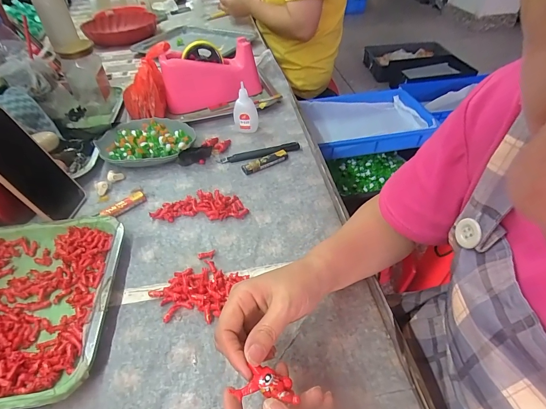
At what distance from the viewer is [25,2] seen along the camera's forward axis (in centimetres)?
108.5

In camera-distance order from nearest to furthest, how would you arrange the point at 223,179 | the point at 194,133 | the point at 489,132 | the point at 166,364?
the point at 489,132 → the point at 166,364 → the point at 223,179 → the point at 194,133

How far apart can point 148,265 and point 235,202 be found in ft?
0.493

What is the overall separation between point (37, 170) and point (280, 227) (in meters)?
0.362

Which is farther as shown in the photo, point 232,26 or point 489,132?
point 232,26

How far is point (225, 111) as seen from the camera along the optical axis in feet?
2.159

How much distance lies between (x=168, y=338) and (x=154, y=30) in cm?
103.7

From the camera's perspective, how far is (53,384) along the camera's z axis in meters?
0.296

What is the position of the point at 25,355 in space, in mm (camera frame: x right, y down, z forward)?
(-255, 155, 312)

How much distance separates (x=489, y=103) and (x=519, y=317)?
0.149m

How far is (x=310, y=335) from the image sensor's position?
13.13 inches

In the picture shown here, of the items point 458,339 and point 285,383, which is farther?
point 458,339

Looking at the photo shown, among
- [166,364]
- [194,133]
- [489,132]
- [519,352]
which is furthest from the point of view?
[194,133]

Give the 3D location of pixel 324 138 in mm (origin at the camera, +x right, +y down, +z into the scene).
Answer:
(158, -202, 1017)

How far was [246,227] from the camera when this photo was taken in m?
0.447

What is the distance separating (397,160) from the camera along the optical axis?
3.076 ft

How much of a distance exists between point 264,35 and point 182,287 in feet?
3.319

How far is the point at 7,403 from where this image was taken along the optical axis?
0.878ft

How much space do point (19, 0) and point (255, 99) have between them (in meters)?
0.991

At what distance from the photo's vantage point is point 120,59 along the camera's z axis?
0.910m

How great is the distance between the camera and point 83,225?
43.6cm

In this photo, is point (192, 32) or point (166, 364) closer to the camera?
point (166, 364)

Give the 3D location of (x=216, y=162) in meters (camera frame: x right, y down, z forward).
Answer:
(-0.098, -0.071, 0.557)
